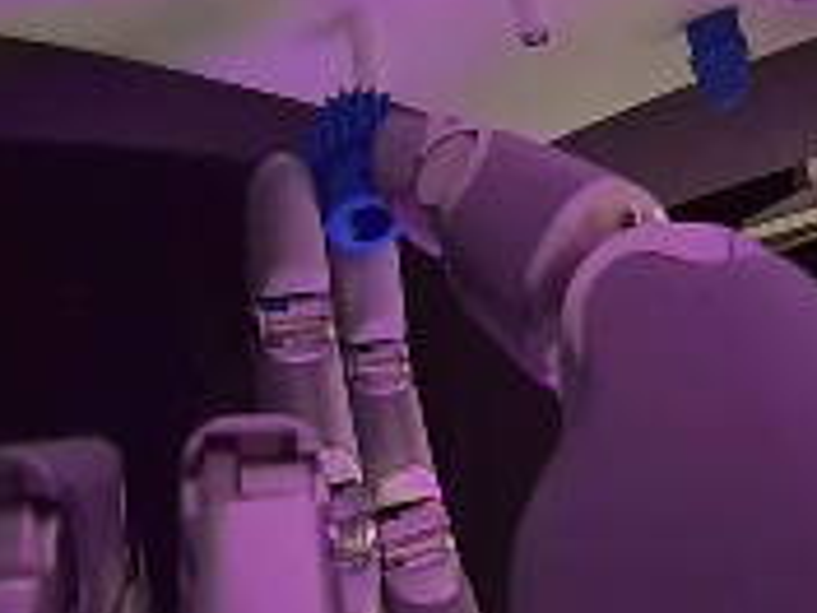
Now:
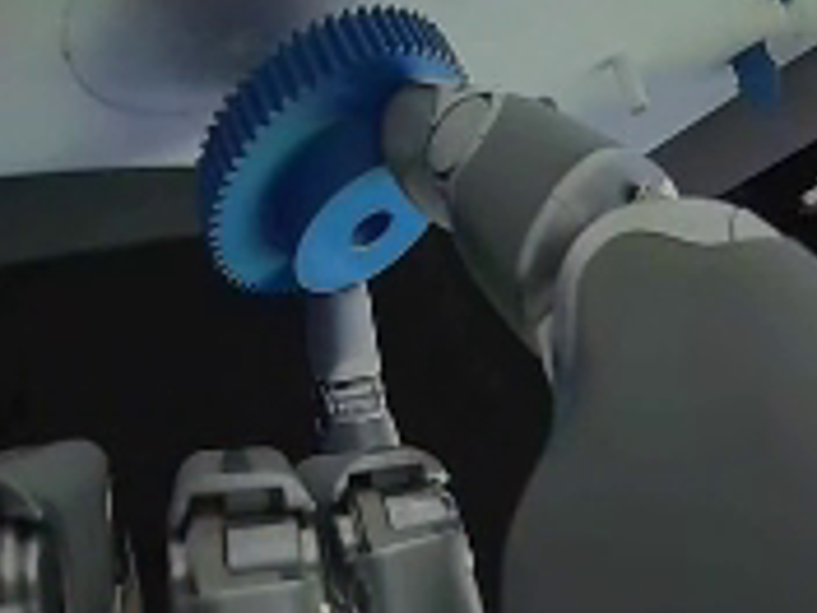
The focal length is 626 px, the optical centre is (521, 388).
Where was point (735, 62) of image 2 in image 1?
[693, 30]
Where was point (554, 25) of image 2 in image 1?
out of view
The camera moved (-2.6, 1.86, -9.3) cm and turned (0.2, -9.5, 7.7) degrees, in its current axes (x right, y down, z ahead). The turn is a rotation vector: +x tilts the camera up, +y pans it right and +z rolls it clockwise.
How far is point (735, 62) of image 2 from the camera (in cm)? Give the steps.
Same point in image 1: (693, 30)
Lens distortion: too large to triangulate
Estimated depth ~ 27.9 cm
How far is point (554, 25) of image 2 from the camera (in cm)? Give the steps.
Same point in image 1: out of view, so can't triangulate
Estimated depth ~ 18.6 cm
